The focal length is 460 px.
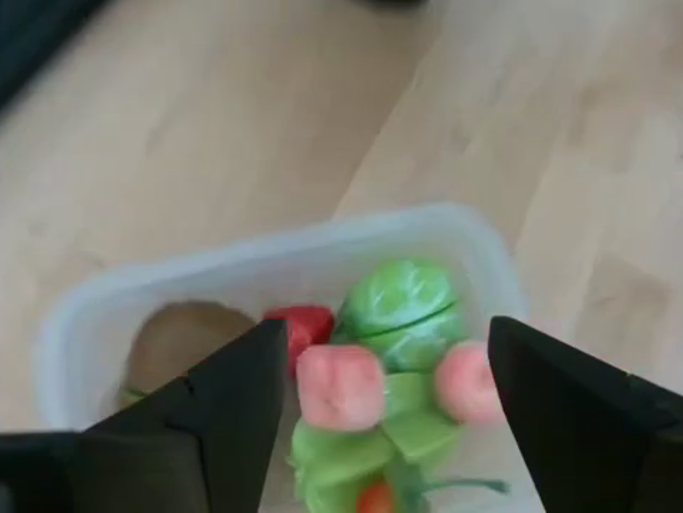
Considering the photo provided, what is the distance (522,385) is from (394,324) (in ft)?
0.286

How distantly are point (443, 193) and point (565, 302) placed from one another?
0.088 metres

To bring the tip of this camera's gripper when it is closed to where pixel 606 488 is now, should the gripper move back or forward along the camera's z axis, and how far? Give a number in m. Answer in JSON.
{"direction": "back", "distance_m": 0.044}

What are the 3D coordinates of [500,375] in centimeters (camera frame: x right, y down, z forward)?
(3.5, 2.6, 9.9)

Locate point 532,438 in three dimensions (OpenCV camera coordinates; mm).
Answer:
(36, 34, 86)

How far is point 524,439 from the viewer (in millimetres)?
89

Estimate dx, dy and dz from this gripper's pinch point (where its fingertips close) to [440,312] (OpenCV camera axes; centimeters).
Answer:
(2.6, 0.2, 6.9)

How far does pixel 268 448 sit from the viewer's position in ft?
0.289

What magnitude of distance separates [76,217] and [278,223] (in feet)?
0.304

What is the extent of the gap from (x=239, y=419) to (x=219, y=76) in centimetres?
22.0

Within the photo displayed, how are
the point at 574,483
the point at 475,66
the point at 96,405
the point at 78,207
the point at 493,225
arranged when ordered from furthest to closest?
the point at 475,66, the point at 493,225, the point at 78,207, the point at 96,405, the point at 574,483

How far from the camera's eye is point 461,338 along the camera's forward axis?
18.0cm

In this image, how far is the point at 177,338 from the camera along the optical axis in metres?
0.160

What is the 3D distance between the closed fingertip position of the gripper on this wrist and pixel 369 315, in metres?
0.067

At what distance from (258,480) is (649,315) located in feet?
0.816

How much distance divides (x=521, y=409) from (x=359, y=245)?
11.1 cm

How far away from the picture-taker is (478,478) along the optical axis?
0.209 m

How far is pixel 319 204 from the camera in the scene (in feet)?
0.775

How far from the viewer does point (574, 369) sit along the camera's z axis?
7.6 centimetres

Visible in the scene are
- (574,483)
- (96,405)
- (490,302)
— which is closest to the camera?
(574,483)

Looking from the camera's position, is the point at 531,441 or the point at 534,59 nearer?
the point at 531,441

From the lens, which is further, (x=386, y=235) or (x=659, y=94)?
(x=659, y=94)

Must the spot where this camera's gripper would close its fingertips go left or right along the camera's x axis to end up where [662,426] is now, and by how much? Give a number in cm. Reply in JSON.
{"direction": "right", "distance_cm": 2.9}

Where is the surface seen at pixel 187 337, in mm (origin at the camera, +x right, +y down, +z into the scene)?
(-54, 28, 161)

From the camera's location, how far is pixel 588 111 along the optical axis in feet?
0.931

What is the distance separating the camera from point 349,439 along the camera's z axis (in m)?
0.166

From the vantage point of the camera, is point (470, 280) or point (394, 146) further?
point (394, 146)
